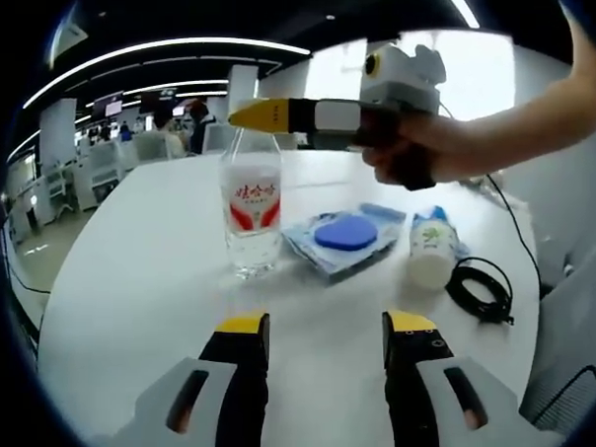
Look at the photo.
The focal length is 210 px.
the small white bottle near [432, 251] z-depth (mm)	188
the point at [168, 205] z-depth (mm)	373
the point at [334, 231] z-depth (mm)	299
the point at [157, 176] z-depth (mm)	578
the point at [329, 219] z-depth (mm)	339
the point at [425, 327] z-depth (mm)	78
